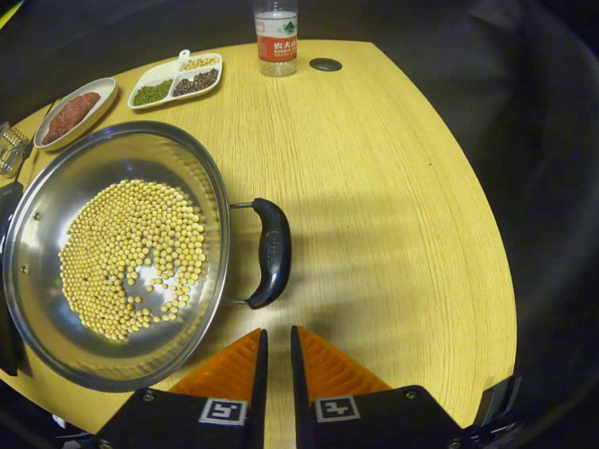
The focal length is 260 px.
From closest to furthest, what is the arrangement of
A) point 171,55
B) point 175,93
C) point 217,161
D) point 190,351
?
1. point 190,351
2. point 217,161
3. point 175,93
4. point 171,55

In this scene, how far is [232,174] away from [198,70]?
0.860 feet

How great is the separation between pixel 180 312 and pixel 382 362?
0.591 ft

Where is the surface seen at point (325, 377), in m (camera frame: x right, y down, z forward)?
(0.013, 0.075, 0.092)

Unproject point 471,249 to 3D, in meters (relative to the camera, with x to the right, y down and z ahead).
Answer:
(0.184, 0.029, 0.224)

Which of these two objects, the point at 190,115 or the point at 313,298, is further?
the point at 190,115

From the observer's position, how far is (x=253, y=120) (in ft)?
0.953

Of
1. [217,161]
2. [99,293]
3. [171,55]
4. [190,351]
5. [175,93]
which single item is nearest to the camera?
[190,351]

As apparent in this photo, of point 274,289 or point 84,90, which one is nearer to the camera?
point 274,289

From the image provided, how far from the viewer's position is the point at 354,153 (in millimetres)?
270

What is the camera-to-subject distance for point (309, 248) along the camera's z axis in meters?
0.222

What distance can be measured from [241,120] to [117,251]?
0.750 feet

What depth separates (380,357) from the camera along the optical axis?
181mm

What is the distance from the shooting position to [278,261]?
0.156 m

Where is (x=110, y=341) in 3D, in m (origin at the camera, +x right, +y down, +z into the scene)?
(-0.171, 0.125, 0.163)

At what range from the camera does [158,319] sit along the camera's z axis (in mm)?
183

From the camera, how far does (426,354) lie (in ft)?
0.591

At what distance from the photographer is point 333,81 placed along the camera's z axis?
1.094 ft

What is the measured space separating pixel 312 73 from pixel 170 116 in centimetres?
23.2

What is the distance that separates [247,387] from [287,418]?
0.131 meters

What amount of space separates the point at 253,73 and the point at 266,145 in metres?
0.194

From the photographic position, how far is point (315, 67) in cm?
35.0

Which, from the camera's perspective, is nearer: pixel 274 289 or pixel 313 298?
pixel 274 289
